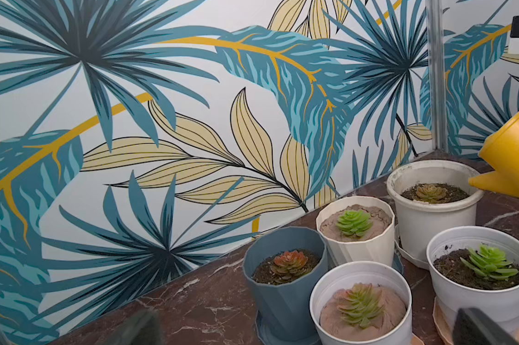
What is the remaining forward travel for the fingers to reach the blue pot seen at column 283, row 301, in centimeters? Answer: 23.7 cm
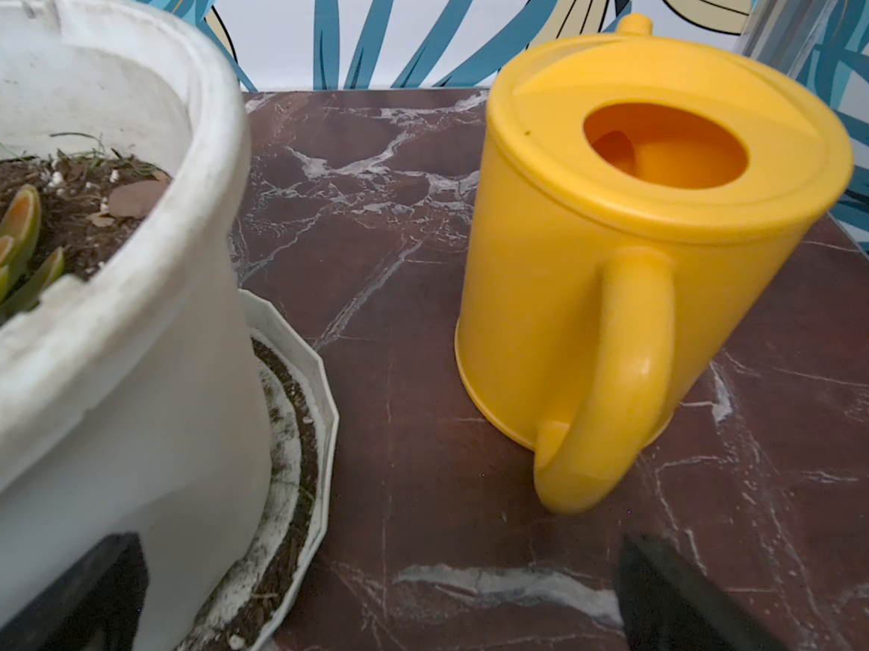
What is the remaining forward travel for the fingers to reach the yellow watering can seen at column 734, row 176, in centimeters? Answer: 6.9 cm
